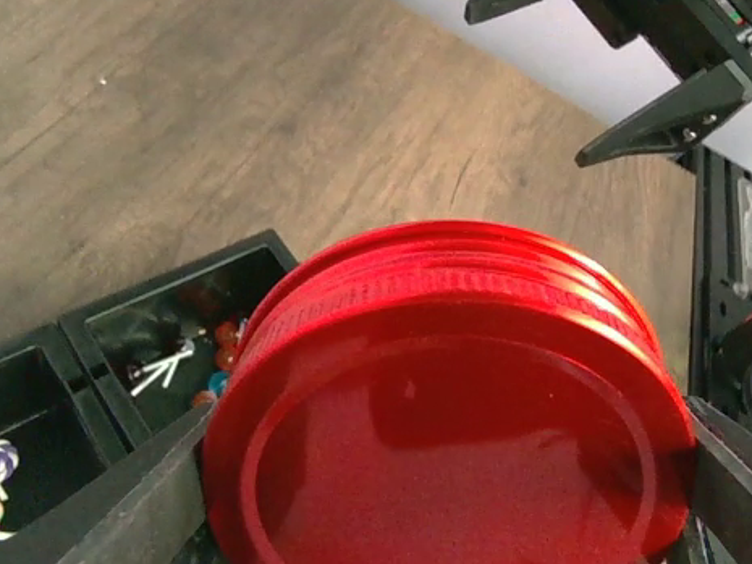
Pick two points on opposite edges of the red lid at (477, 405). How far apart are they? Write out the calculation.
True size: about 5.6 cm
Edge pixels: (217, 405), (683, 405)
Size in pixels = 683 - 217 = 466 px
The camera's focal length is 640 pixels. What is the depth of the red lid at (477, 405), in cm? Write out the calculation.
Depth = focal length * true size / size in pixels = 640 * 5.6 / 466 = 7.7 cm
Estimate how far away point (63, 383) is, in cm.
28.1
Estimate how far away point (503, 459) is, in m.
0.082
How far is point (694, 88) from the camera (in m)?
0.285
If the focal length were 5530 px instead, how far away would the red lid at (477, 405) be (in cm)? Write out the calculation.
Depth = focal length * true size / size in pixels = 5530 * 5.6 / 466 = 66.5 cm
